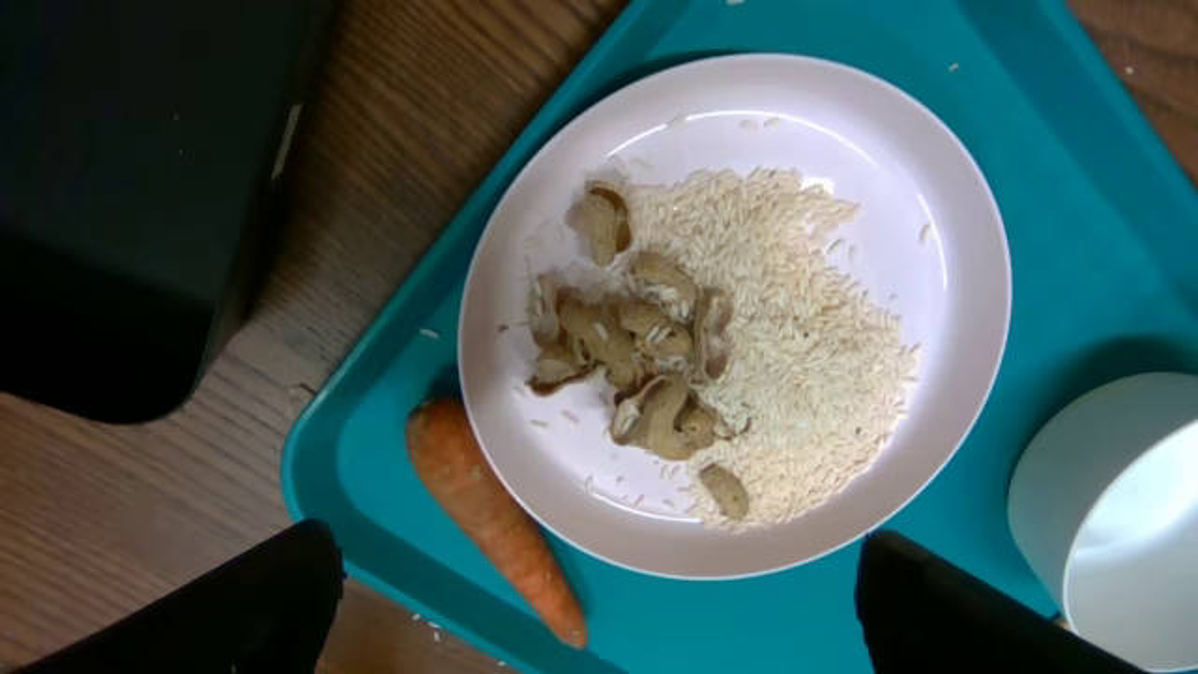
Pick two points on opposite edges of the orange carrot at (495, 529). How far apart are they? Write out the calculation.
Physical size ≈ 2.0 cm
Endpoints: (476, 542), (525, 511)
Size in the image = √((525 - 476)² + (542 - 511)²) = 58 px
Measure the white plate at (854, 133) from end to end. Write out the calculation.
Physical size ≈ 18.3 cm
Endpoints: (534, 516), (933, 117)
Size in the image = √((933 - 534)² + (516 - 117)²) = 564 px
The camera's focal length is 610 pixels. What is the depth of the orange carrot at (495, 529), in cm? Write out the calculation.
Distance from the camera = focal length · physical size / size in the image = 610 · 2.0 / 58 = 21.0 cm
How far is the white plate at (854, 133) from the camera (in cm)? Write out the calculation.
Distance from the camera = focal length · physical size / size in the image = 610 · 18.3 / 564 = 19.8 cm
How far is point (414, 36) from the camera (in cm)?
18.4
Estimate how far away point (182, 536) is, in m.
0.238
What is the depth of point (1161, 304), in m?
0.233
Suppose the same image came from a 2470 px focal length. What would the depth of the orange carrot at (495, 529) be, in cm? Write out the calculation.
Distance from the camera = focal length · physical size / size in the image = 2470 · 2.0 / 58 = 85.2 cm
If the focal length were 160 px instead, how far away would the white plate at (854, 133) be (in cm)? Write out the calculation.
Distance from the camera = focal length · physical size / size in the image = 160 · 18.3 / 564 = 5.2 cm
